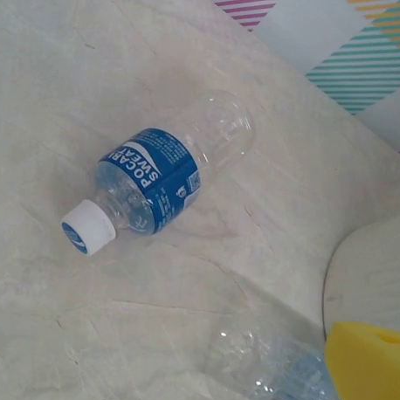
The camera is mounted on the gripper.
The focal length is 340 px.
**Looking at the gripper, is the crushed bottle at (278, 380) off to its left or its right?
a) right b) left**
a

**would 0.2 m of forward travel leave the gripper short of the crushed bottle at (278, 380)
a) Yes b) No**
b

